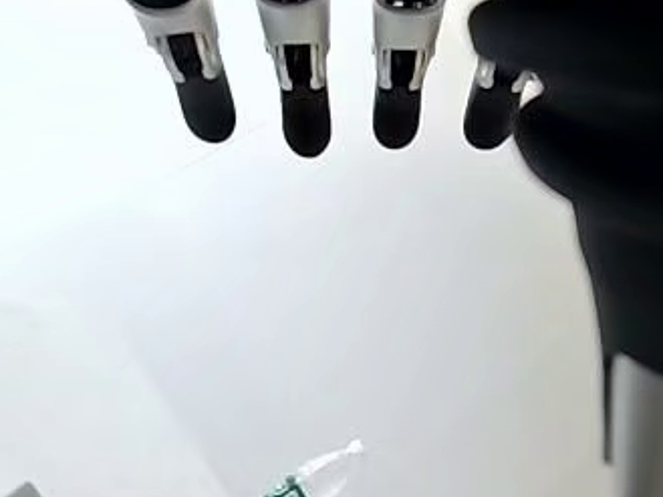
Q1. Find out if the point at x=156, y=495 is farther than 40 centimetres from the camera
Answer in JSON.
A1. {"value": true}

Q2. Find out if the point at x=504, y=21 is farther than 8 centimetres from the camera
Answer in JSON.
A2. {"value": false}

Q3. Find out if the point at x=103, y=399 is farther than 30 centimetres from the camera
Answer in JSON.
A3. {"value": true}

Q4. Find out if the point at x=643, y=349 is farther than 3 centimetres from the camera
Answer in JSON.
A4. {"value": true}

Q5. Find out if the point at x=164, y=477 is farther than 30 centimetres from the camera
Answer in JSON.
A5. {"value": true}

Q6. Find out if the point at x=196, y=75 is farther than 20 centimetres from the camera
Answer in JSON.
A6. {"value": false}

